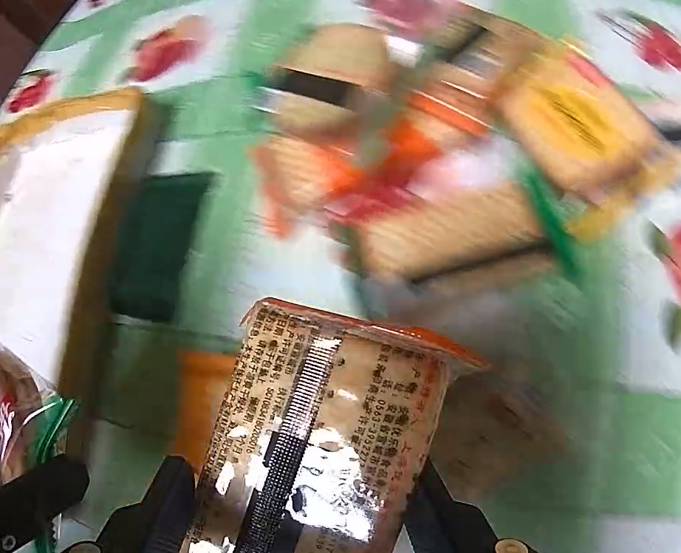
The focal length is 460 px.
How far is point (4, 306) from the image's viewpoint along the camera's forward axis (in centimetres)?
28.1

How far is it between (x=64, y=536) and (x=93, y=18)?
1.770 feet

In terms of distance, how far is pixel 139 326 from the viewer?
0.799 ft

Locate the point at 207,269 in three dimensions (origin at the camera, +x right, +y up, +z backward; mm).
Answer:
(-73, 5, -246)

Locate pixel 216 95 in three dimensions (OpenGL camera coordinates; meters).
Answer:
(-0.085, 0.132, -0.300)

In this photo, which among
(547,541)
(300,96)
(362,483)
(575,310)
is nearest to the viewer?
(362,483)

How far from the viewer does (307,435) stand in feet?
0.332

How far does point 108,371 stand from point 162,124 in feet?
0.596

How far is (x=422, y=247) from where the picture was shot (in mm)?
214

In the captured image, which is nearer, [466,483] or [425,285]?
[466,483]

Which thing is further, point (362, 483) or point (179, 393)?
point (179, 393)

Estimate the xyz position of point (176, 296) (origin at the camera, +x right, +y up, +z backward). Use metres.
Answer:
(-0.092, -0.010, -0.244)

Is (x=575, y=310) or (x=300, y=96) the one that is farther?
(x=300, y=96)

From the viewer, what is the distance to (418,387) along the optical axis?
0.100 m

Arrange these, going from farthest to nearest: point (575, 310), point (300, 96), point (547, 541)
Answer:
point (300, 96) > point (575, 310) > point (547, 541)

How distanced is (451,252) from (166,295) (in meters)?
0.156

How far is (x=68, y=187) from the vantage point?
304mm

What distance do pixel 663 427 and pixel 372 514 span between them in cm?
16.4

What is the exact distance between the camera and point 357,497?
0.094 metres

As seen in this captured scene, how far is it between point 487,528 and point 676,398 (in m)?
0.158

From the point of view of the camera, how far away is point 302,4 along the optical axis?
0.323 metres

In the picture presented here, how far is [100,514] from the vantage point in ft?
0.677

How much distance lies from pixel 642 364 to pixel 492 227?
9.9 centimetres
